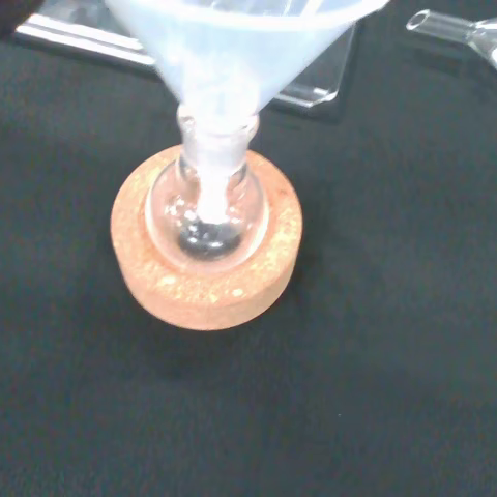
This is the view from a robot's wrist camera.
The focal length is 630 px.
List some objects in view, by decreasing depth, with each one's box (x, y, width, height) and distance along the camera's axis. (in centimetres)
1. clear plastic tray: [16, 0, 339, 111]; 33.5 cm
2. round-bottom glass flask: [145, 107, 123, 166]; 23.9 cm

